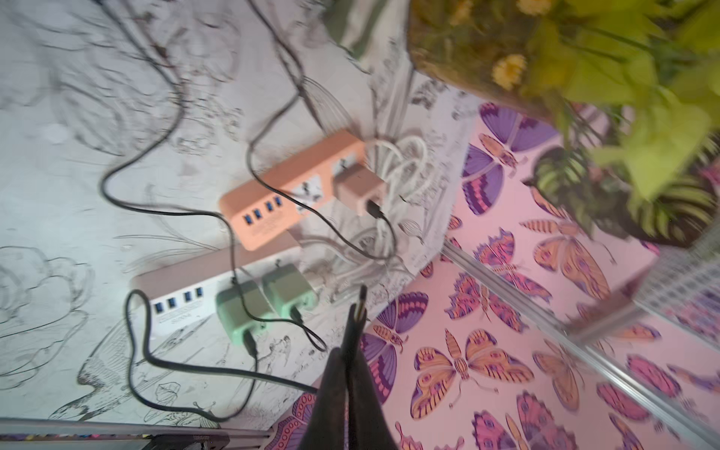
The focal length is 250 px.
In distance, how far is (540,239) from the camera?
0.60m

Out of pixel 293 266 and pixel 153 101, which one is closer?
pixel 153 101

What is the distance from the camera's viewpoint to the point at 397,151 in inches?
14.14

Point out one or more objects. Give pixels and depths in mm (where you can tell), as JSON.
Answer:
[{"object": "green plugs", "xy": [237, 308], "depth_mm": 243}, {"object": "black cord", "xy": [194, 370]}]

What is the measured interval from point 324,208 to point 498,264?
0.65 m

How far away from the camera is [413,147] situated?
1.294 ft

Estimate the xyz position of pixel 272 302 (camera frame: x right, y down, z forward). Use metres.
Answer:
(-0.082, 0.083, 0.274)

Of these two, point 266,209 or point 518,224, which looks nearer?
point 266,209

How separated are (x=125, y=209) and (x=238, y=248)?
0.10m

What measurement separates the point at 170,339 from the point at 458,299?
2.457ft

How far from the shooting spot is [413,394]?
668 millimetres

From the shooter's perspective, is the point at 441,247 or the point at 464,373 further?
the point at 441,247

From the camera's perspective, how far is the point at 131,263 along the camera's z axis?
212mm

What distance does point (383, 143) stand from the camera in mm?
335

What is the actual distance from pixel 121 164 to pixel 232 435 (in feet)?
1.85

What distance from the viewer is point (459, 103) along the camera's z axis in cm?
43.5

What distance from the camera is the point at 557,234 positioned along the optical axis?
56.1cm

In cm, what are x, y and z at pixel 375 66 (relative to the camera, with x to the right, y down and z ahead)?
(2.9, -15.7, 27.4)
